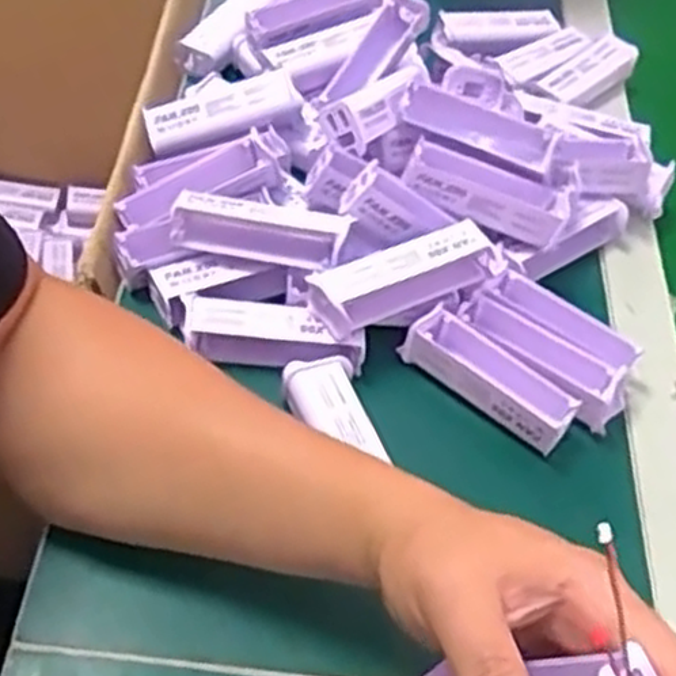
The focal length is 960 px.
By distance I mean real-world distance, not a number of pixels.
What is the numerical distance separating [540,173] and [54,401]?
12.58 inches

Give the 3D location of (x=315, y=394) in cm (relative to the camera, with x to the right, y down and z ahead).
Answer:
(-1.2, 3.0, 50.8)

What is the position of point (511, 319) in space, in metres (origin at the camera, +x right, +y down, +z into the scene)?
(0.101, -0.011, 0.561)

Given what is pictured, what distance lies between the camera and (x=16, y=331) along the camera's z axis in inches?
17.66

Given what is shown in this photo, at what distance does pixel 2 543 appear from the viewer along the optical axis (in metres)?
0.61

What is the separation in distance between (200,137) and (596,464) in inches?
12.52

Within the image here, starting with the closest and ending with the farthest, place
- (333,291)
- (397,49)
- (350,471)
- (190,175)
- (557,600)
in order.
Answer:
(557,600), (350,471), (333,291), (190,175), (397,49)

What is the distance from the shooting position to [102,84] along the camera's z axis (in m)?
0.97

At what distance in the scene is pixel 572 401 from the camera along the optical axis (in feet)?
1.71

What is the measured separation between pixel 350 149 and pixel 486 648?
0.35 m

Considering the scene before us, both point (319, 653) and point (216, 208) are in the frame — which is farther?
point (216, 208)

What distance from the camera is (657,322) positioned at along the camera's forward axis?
2.011 ft

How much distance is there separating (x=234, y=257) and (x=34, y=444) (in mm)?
176

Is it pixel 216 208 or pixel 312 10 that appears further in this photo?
pixel 312 10

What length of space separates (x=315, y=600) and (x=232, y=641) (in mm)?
44

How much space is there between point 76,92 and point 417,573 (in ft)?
2.48

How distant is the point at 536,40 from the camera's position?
2.505 feet

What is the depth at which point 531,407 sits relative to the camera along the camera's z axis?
517 mm

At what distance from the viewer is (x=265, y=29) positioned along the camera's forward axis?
0.68 metres

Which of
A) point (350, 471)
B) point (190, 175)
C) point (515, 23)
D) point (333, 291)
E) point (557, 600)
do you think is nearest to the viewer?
point (557, 600)

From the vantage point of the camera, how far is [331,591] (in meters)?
0.46

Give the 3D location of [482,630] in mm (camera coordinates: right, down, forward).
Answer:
(49, 100, 328)
